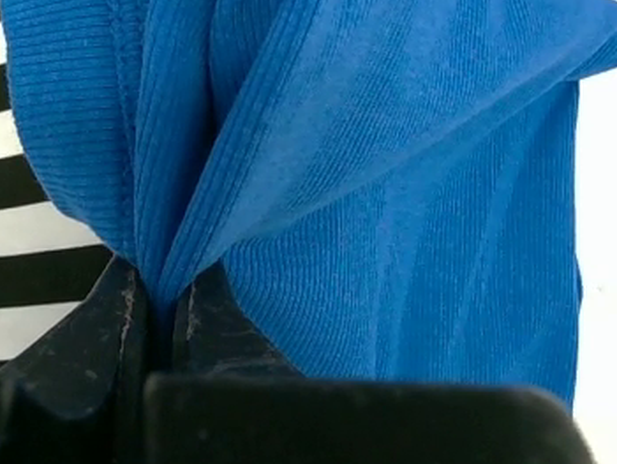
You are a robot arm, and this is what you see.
<question>I'd like the distance from the camera to the point at [145, 184]. Answer in inches. Answer in JSON.</question>
<answer>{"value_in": 4.3}</answer>
<question>how far is the point at [279, 170] from the point at [602, 212] in real life
Answer in inches. Answer in JSON.</question>
<answer>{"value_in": 7.3}</answer>
<question>How far back from the lens is the point at [335, 106] (inches)? Answer in JSON.</question>
<answer>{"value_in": 4.6}</answer>
